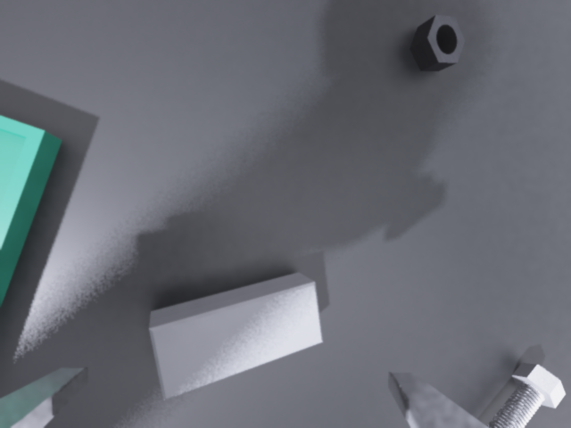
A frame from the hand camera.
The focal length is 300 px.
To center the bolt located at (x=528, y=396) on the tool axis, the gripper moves 19cm right and 9cm down.
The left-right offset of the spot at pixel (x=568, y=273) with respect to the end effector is 26cm right.
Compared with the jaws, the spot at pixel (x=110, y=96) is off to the left.
